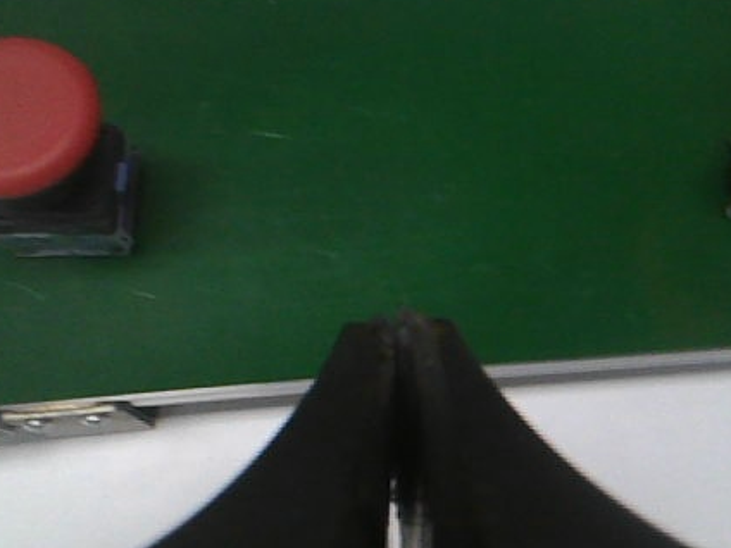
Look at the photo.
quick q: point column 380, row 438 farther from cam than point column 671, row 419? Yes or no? No.
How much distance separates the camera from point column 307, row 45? From the viewpoint of this photo, point column 307, row 45 is 28 cm away.
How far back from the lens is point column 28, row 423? The photo places point column 28, row 423 at a depth of 25 cm.
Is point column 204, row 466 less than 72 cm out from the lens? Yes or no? Yes.
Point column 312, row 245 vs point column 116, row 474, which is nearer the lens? Between point column 116, row 474 and point column 312, row 245, the nearer to the camera turns out to be point column 312, row 245.
